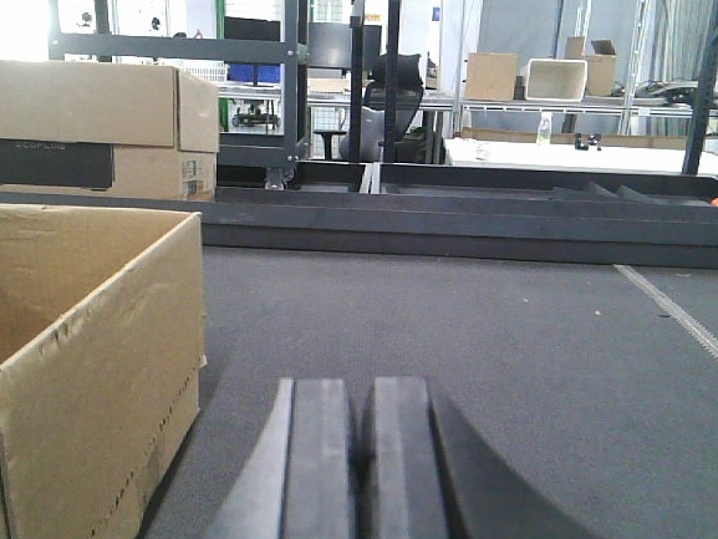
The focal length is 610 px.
<question>whether the surface at [59, 89] is farther from the viewer than the surface at [585, 502]</question>
<answer>Yes.</answer>
<question>Where in the image do you see a carton, and how far from the camera (in millimeters)?</question>
<answer>[72, 350], 312mm</answer>
<question>the box located at [72, 125] further than 500mm from cam</question>
<answer>Yes.</answer>
